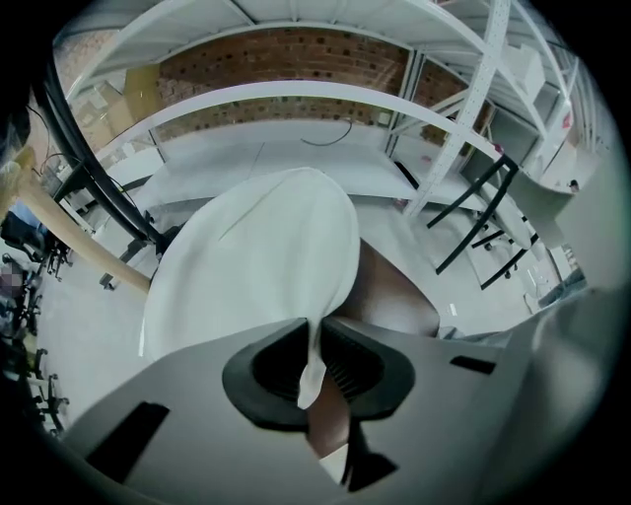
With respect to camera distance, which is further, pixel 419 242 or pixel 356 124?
pixel 356 124

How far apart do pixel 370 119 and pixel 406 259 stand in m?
1.054

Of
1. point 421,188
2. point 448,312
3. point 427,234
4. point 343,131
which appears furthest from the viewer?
point 343,131

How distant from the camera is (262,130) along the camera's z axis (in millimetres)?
895

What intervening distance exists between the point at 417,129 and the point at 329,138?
0.761 meters

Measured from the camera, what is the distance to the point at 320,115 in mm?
868

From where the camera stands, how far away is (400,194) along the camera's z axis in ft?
2.485

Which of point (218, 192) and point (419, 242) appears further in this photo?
point (419, 242)

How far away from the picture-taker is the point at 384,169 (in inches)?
33.27

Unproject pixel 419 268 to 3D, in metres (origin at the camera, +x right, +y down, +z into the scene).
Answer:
(0.562, 0.107, 0.696)

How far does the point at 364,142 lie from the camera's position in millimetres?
1001

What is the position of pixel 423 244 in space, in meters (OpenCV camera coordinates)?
(0.659, -0.028, 0.782)

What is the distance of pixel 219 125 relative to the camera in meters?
0.818

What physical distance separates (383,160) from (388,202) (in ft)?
1.025

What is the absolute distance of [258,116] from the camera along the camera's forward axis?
2.733 ft

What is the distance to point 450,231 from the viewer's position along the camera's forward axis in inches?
34.08

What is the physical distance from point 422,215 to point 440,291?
54.8cm
